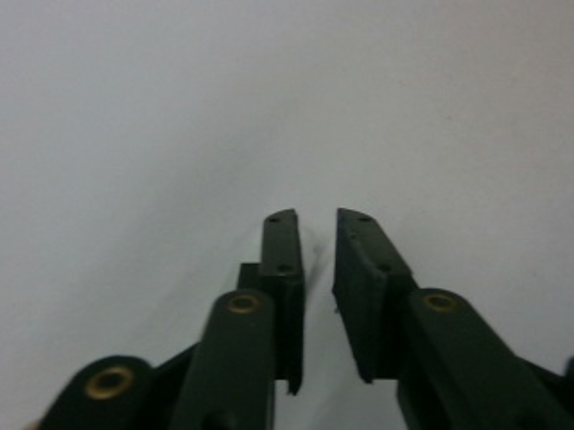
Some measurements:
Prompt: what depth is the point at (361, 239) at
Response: 9.1 centimetres.

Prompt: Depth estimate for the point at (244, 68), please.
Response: 18.4 centimetres.

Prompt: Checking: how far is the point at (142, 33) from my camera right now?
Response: 20.2 centimetres.

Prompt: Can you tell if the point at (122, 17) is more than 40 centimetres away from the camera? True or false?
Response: False.

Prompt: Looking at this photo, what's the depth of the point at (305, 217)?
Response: 15.5 centimetres.

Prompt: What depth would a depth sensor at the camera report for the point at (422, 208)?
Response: 15.0 centimetres.

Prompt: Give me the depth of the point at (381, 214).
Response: 15.1 centimetres.

